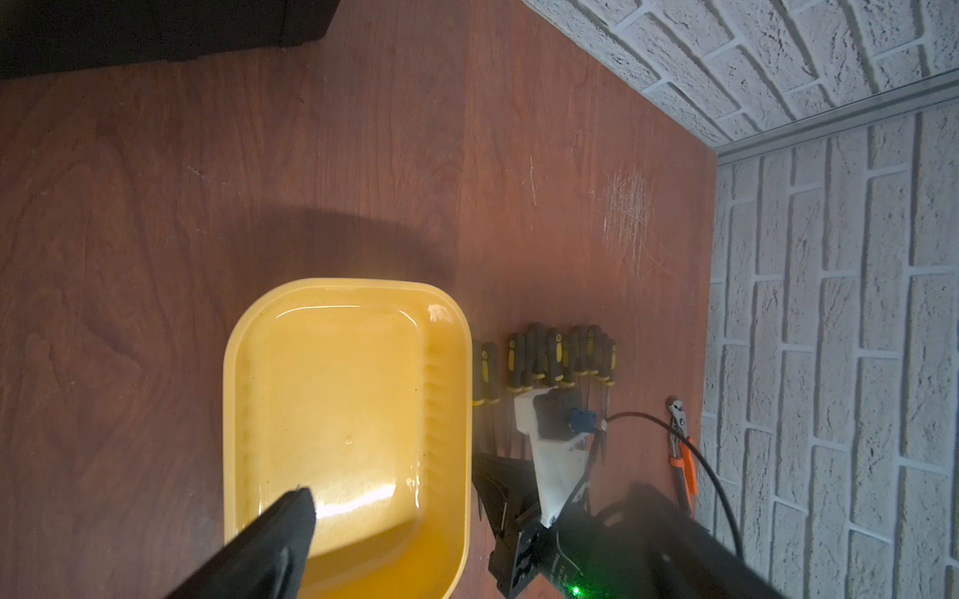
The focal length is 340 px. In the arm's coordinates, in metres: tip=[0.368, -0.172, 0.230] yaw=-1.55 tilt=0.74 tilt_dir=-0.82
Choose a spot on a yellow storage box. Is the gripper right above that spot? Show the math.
Yellow storage box: pixel (337, 388)
Going straight down, the gripper lands at: (324, 374)
Error right in the picture ≈ 0.010 m
Error up in the picture ≈ -0.011 m
Picture right, in the arm's axes = (cos(yaw), sin(yaw)) = (cos(-1.55), sin(-1.55)) = (0.021, -1.000)
Picture up, in the arm's axes = (-sin(yaw), cos(yaw)) = (1.000, 0.021)
Move = error right · picture right + error up · picture up = 0.010 · (0.021, -1.000) + (-0.011) · (1.000, 0.021) = (-0.011, -0.010) m
Goal = tip + move = (0.368, -0.172) + (-0.011, -0.010) = (0.357, -0.182) m
Length of the move = √((-0.011)² + (-0.010)²) = 0.015 m
Lined up (within 0.02 m)? 0.015 < 0.02, so yes
